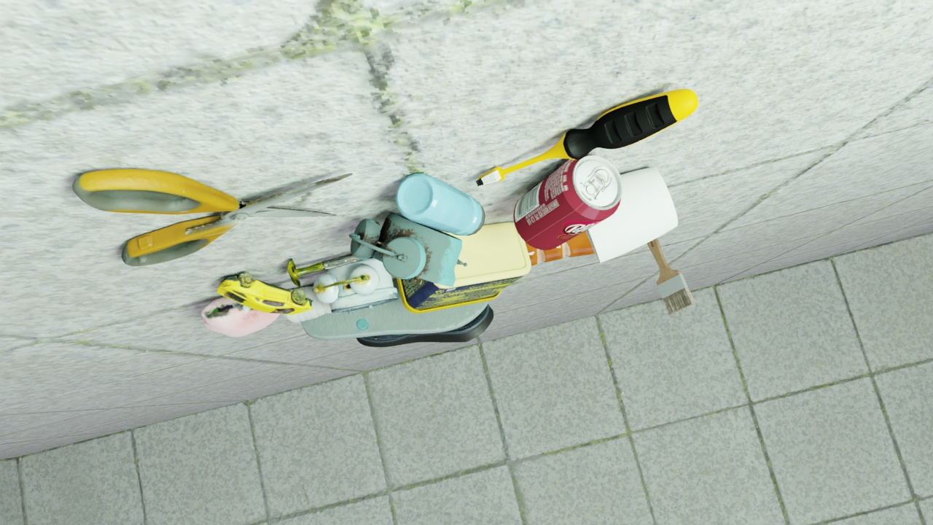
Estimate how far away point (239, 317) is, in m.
0.802
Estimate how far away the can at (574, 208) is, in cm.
63.9
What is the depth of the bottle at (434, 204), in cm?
60.0
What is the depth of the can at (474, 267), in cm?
80.6
